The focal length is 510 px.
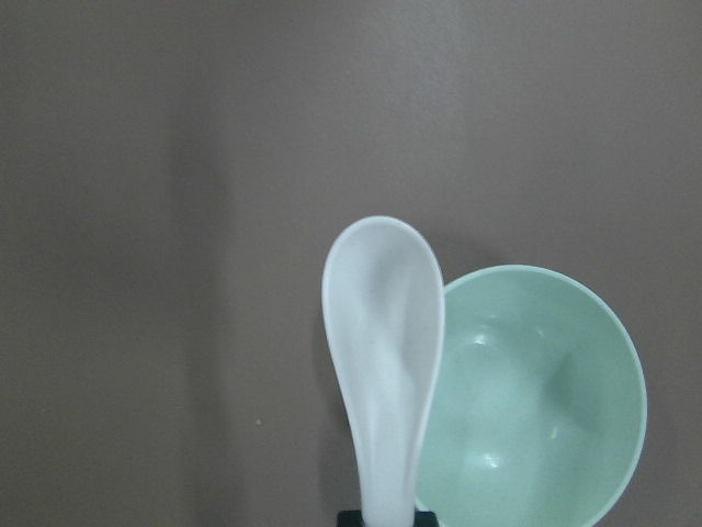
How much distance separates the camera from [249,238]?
0.932ft

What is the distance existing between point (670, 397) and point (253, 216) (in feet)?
0.911

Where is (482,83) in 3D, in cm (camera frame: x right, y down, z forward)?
(8.2, -11.4, 31.9)

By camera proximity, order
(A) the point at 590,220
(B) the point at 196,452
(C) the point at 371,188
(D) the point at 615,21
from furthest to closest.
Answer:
1. (D) the point at 615,21
2. (A) the point at 590,220
3. (C) the point at 371,188
4. (B) the point at 196,452

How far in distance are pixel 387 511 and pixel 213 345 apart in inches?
6.28

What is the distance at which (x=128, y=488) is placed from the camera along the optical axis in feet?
0.851

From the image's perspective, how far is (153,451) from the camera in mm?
264

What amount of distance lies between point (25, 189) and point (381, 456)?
0.772ft

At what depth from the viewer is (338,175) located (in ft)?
0.974

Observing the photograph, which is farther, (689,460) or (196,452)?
(689,460)

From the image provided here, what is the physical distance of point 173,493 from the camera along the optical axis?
0.263 m

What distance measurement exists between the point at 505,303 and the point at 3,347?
0.847 feet

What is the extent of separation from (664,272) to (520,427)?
14.3 cm

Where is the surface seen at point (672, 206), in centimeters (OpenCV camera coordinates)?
(21.0, -3.9, 33.3)

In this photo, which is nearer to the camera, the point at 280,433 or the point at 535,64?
the point at 280,433

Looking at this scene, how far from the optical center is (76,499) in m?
0.255

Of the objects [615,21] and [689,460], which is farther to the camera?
[615,21]

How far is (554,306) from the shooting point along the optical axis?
0.860 ft

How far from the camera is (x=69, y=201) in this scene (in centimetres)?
27.1

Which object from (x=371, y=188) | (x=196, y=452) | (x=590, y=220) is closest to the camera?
(x=196, y=452)

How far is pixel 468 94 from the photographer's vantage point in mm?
317

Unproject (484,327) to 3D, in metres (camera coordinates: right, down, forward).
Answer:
(0.073, 0.034, 0.281)

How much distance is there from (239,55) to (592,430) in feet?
0.925
